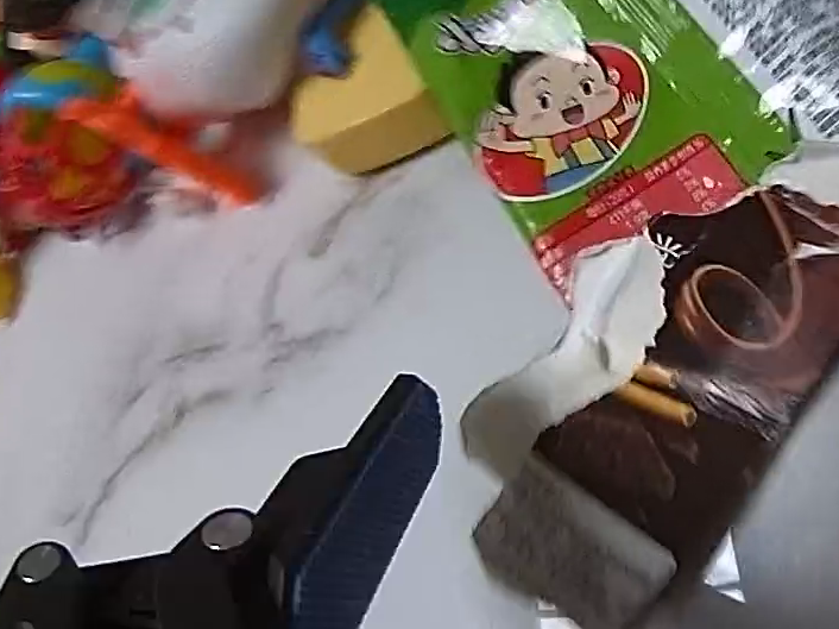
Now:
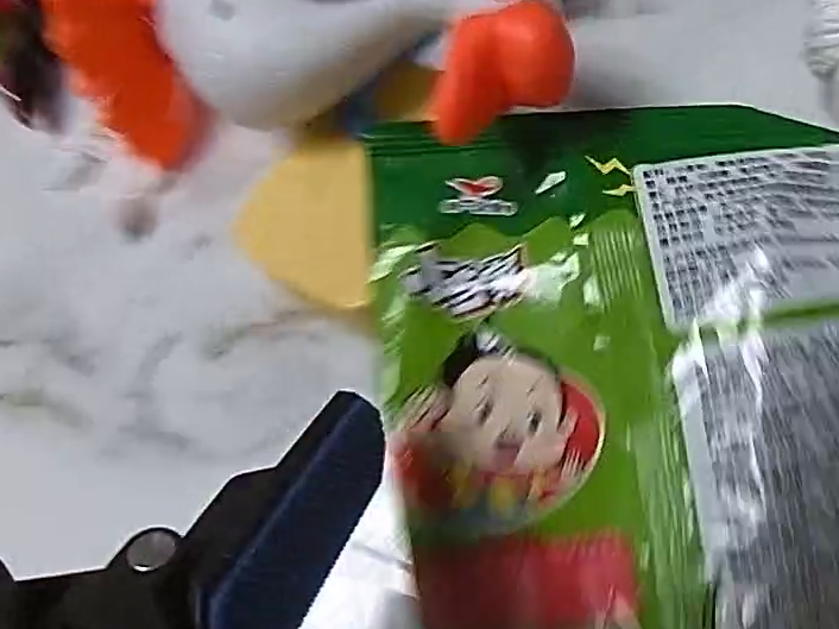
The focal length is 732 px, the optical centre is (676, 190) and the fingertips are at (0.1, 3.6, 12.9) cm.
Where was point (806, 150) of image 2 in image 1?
out of view
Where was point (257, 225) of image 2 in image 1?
[313, 117]
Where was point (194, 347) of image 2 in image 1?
[300, 258]
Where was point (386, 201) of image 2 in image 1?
[404, 13]
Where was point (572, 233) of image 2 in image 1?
out of view
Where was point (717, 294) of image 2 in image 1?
out of view
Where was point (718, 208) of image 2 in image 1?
out of view
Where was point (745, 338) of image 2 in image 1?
out of view
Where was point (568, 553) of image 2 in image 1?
[661, 167]
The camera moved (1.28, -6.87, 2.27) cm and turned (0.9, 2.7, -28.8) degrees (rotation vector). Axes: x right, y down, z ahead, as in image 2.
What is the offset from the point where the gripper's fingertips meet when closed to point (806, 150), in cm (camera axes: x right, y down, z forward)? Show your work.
Same point in image 1: out of view, so can't triangulate
Depth by eye ≈ 15.9 cm
Right of the camera = (x − centre x) × depth / focal length = (806 − 676) × 15.9 / 732 = 2.8 cm
Down from the camera = (y − centre y) × depth / focal length = (150 − 190) × 15.9 / 732 = -0.9 cm
From the fingertips = (right, down, depth) − fingertips = (2.8, -0.9, 15.9) − (0.1, 3.6, 12.9) = (2.7, -4.5, 3.0) cm
Between the fingers? no
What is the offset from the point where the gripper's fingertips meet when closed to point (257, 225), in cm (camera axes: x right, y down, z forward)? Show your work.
Same point in image 1: (313, 117)
Lens distortion: too large to triangulate
Depth by eye ≈ 13.7 cm
Right of the camera ≈ -8.9 cm
Down from the camera ≈ 0.7 cm
From the fingertips = (right, down, depth) − fingertips = (-8.9, 0.7, 13.7) − (0.1, 3.6, 12.9) = (-9.0, -2.9, 0.8) cm
Between the fingers? no
